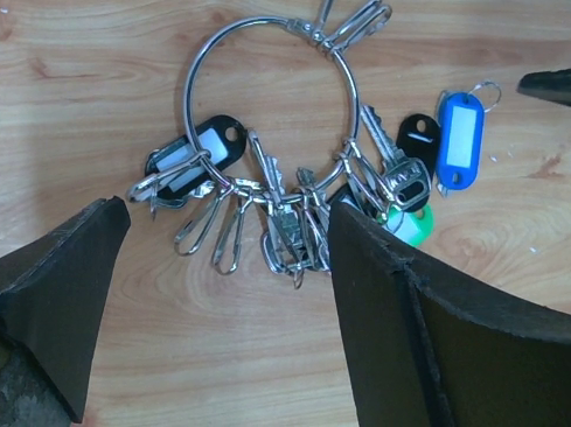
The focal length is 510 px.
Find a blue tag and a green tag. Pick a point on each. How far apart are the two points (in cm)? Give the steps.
Blue tag: pixel (461, 111), depth ≈ 24.9 cm
Green tag: pixel (410, 225), depth ≈ 24.1 cm
Offset across the image ≈ 6.2 cm
Depth offset = 24.9 - 24.1 = 0.8 cm
Distance = √(offset across the image² + depth offset²) = √(6.2² + 0.8²) = 6.3 cm
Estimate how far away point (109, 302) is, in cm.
20.6
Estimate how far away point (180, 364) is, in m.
0.213
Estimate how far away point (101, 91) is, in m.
0.207
